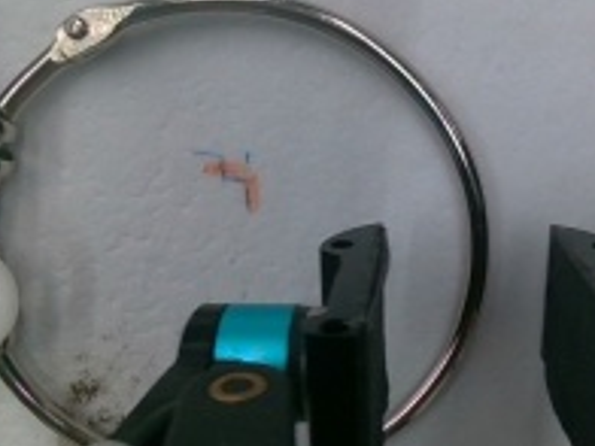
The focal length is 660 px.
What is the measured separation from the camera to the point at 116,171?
116 mm

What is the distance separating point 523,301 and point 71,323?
3.16 inches

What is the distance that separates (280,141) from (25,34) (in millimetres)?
43

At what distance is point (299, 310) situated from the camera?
0.079 metres

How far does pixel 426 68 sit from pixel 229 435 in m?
0.067

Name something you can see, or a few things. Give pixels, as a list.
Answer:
- large metal key ring [262,10]

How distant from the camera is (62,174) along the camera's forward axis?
0.118m

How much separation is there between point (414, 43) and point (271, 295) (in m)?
0.049

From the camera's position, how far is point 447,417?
11.8 cm

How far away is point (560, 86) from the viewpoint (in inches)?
3.98

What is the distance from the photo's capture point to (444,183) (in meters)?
0.108

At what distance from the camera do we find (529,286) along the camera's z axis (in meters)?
0.110

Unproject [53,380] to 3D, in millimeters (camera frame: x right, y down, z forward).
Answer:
(-44, 29, 128)

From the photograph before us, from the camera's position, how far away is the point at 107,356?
0.410 ft

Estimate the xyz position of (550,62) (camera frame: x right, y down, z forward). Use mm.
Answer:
(40, -26, 100)
